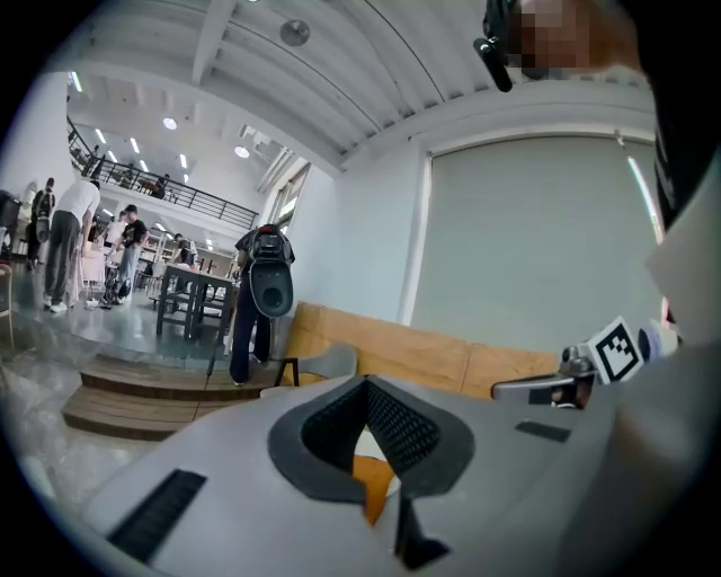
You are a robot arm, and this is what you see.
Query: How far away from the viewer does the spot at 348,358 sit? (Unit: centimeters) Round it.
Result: Estimated at 104 centimeters.
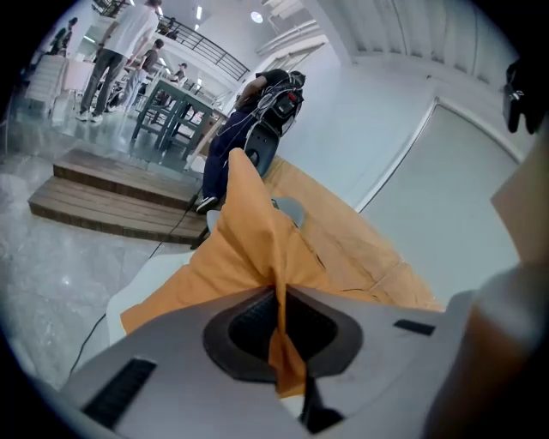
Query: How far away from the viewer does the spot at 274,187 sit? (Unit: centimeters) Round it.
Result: Estimated at 117 centimeters.
